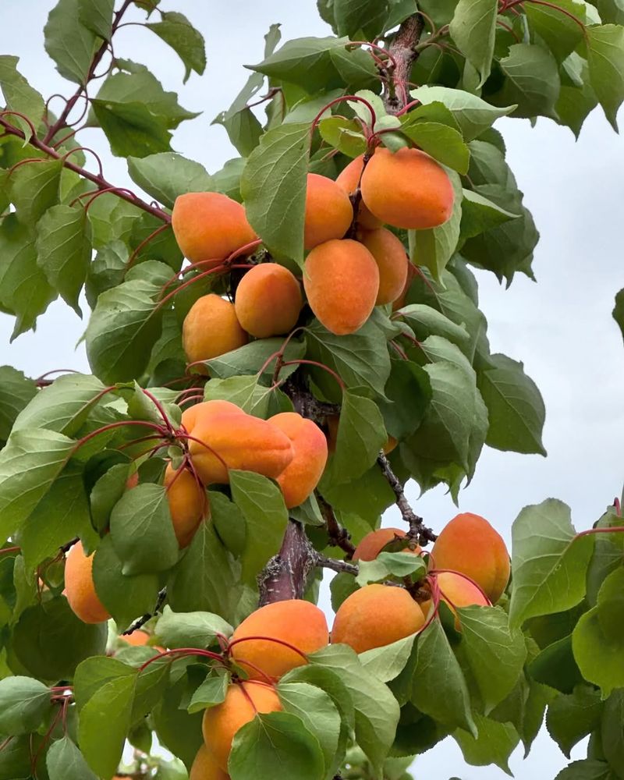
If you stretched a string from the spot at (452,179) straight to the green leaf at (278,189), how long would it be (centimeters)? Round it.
~10 cm
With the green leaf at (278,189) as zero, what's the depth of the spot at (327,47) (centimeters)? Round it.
~22 cm
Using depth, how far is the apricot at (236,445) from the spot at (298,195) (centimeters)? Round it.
~15 cm
